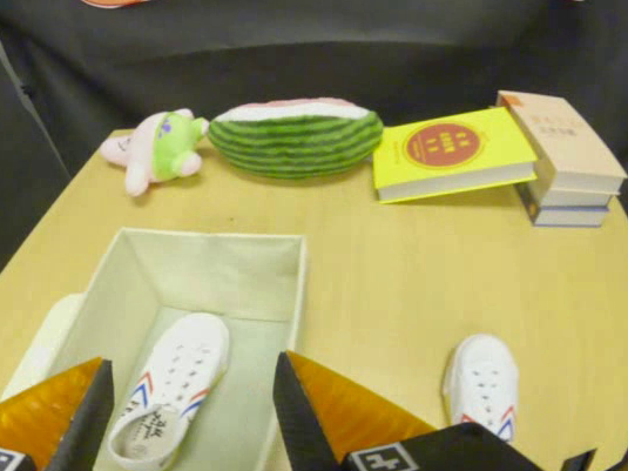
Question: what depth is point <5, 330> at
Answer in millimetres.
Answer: 409

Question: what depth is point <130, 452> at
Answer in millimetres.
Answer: 262

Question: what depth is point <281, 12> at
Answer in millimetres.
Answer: 626

